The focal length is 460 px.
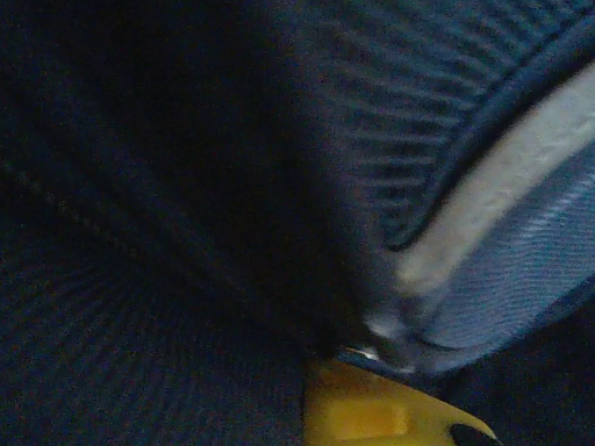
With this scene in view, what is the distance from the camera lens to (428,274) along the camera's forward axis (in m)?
0.074

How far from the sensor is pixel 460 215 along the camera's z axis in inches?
2.88

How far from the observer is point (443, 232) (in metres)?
0.074

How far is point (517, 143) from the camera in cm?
7.1

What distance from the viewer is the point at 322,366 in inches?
3.30

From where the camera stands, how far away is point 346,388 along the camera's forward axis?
0.248 feet

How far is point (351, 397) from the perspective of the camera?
7.3cm

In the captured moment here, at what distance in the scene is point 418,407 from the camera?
0.070m

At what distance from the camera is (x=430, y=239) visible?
0.243 ft

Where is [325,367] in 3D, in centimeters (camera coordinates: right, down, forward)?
(0.5, 2.6, 8.3)
